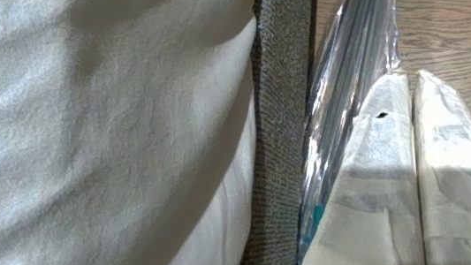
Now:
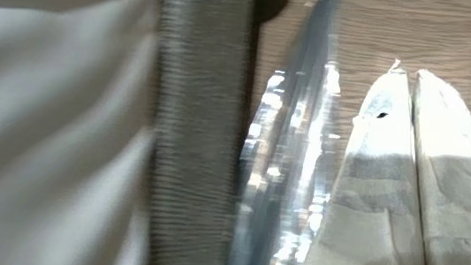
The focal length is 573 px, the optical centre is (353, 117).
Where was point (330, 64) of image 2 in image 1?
[388, 3]
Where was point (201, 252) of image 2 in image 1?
[289, 165]
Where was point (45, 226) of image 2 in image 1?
[191, 69]
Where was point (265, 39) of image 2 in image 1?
out of view
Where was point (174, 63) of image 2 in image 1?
out of view
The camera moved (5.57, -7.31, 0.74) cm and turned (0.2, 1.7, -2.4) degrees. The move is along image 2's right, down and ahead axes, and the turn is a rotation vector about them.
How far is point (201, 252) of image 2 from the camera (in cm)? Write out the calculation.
Same point in image 1: (289, 165)
Lens distortion: small
Without the rotation = (289, 165) rotated by (-0.2, -1.7, 2.4) degrees = (270, 164)
Shift in y = 164 − 252 = -88 px
Pixels from centre = 164 − 117 = 47 px
Depth = (focal length × move down − pixels from centre × move ahead) ÷ shift = (573 × (-7.31) − 47 × 0.74) ÷ (-88) = (-4188.63 − 34.78) ÷ (-88) = -4223.41 ÷ (-88) = 48.0 cm
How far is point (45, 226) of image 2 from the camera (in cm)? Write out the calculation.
Same point in image 1: (191, 69)
Lens distortion: small
Without the rotation = (191, 69) rotated by (-0.2, -1.7, 2.4) degrees = (175, 63)
Shift in y = 63 − 226 = -163 px
Pixels from centre = 63 − 117 = -54 px
Depth = (focal length × move down − pixels from centre × move ahead) ÷ shift = (573 × (-7.31) − (-54) × 0.74) ÷ (-163) = (-4188.63 − (-39.96)) ÷ (-163) = -4148.67 ÷ (-163) = 25.5 cm
